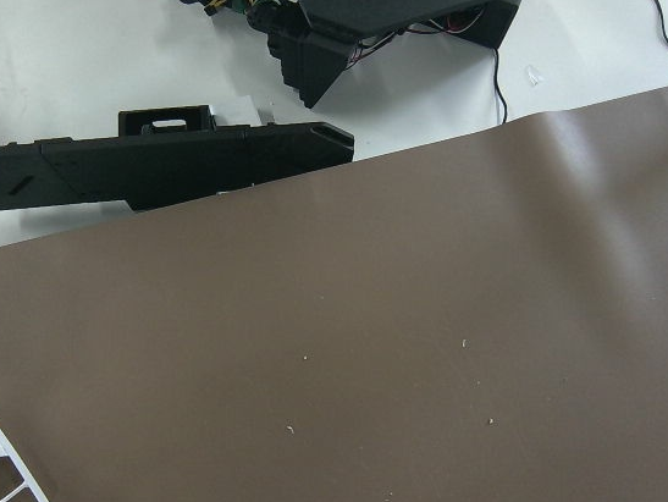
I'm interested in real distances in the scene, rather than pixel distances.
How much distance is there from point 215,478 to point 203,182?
11.58 inches

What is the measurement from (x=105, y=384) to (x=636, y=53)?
77.1 cm

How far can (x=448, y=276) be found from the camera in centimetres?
54.7

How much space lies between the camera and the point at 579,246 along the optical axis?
22.26 inches

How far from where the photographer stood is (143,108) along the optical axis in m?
0.69

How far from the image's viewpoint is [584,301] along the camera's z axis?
21.57 inches

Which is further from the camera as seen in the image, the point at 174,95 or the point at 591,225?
the point at 174,95

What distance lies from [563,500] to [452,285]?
0.21m

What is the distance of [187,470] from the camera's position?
47.6cm

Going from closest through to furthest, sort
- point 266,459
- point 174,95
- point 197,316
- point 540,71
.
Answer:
point 266,459, point 197,316, point 174,95, point 540,71

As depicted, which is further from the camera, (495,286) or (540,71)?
(540,71)

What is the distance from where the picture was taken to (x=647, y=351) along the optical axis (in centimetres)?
53.7

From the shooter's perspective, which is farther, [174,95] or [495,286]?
[174,95]

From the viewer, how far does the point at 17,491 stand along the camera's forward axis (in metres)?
0.46

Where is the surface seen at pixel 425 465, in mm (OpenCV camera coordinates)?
(79, 187, 491)

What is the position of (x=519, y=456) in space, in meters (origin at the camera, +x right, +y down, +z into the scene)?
(0.163, 0.180, 0.500)

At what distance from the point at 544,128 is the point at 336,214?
0.777 feet

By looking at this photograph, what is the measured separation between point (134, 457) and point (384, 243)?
29.5 centimetres

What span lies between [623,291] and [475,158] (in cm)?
19.1

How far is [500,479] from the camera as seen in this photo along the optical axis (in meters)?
0.49

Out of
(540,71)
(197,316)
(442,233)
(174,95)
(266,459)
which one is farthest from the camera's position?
(540,71)

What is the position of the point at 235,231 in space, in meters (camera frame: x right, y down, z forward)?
(-0.095, -0.019, 0.545)

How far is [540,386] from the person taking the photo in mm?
520
